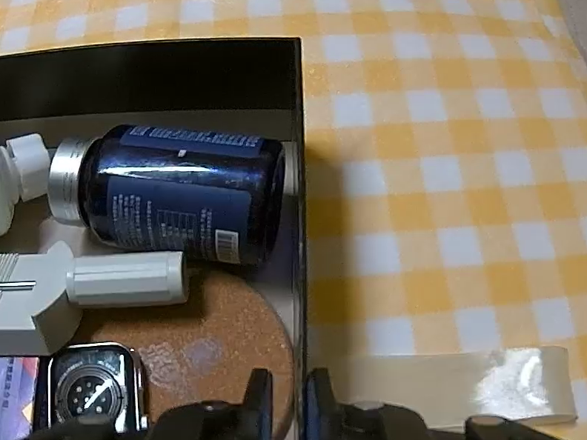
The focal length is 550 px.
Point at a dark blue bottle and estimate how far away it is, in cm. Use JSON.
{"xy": [181, 192], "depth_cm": 19.7}
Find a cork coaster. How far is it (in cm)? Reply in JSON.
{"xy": [223, 331], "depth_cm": 21.4}
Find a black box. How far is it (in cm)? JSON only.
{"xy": [104, 56], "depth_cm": 21.3}
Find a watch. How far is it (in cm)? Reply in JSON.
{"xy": [93, 393], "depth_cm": 19.0}
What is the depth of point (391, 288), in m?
0.23
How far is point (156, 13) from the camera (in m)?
0.29
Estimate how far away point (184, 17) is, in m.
0.29
